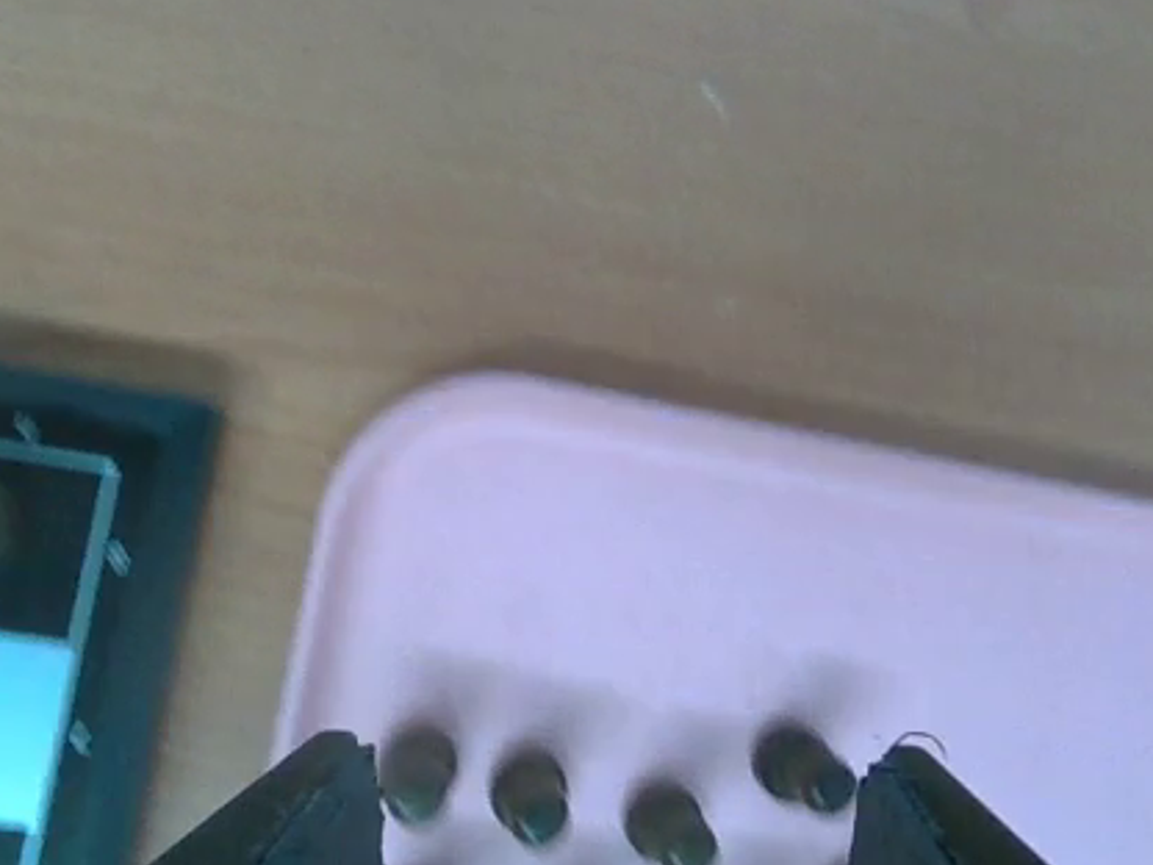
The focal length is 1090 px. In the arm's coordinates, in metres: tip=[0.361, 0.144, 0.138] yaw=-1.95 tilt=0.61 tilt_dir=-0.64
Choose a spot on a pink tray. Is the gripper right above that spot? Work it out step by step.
Pink tray: at (835, 561)
Where the gripper would land: (522, 671)
Error right in the picture ~ 0.066 m
Error up in the picture ~ 0.022 m
Picture right, in the arm's axes = (cos(yaw), sin(yaw)) = (cos(-1.95), sin(-1.95)) = (-0.370, -0.929)
Picture up, in the arm's axes = (-sin(yaw), cos(yaw)) = (0.929, -0.370)
Move = error right * picture right + error up * picture up = 0.066 * (-0.370, -0.929) + 0.022 * (0.929, -0.370) = (-0.004, -0.069) m
Goal = tip + move = (0.361, 0.144) + (-0.004, -0.069) = (0.357, 0.075) m
Length of the move = sqrt((-0.004)**2 + (-0.069)**2) = 0.069 m
Lined up (within 0.02 m)? 0.069 >= 0.02, so no
